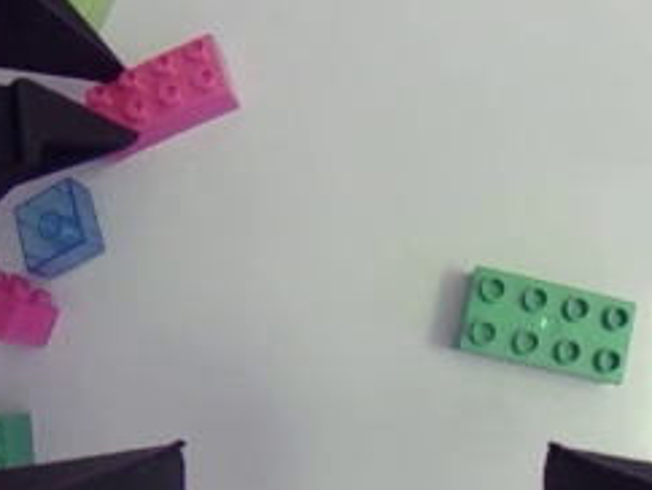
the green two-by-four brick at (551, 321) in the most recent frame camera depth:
21.5 centimetres.
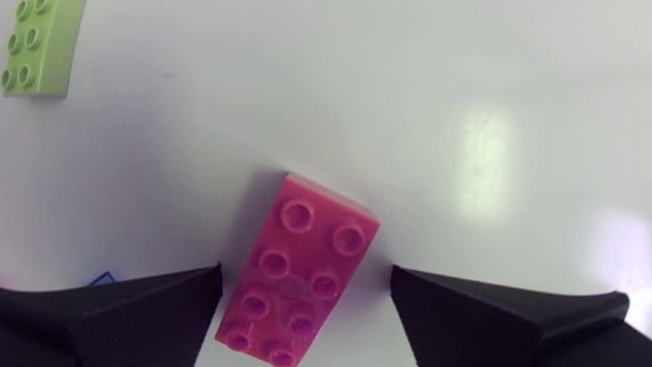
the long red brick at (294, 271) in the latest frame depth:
10.1 centimetres.
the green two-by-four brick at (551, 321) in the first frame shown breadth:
3.1 centimetres.
